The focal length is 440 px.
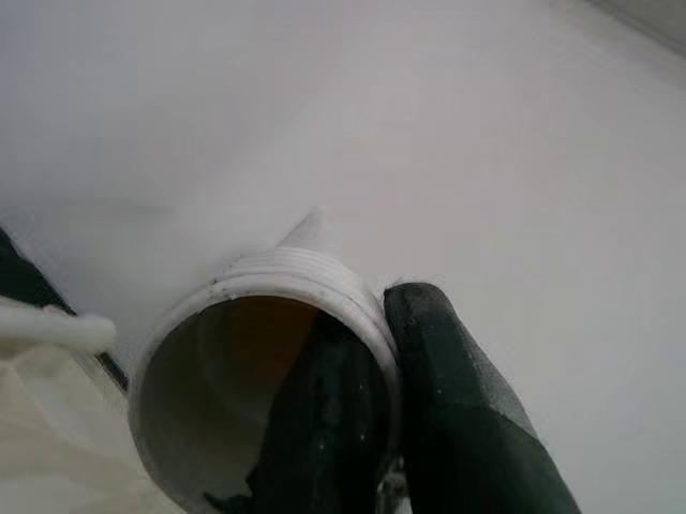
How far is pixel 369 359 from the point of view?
0.217 feet

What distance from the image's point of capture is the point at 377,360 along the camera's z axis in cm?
6.7

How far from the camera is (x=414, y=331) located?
0.071 metres

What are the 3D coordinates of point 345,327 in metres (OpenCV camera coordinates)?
(0.000, 0.011, 0.069)

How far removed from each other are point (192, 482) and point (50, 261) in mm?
900

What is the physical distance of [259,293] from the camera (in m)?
0.066

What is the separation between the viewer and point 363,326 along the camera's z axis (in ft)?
0.221

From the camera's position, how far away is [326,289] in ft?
0.228

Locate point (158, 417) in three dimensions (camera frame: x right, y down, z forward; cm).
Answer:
(-3.4, 2.8, 7.9)

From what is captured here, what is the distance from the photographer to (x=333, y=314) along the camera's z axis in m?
0.068

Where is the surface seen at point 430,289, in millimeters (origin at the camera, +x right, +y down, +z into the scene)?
(17, 6, 89)

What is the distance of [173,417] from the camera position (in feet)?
0.268

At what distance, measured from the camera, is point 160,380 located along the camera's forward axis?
8.0 cm
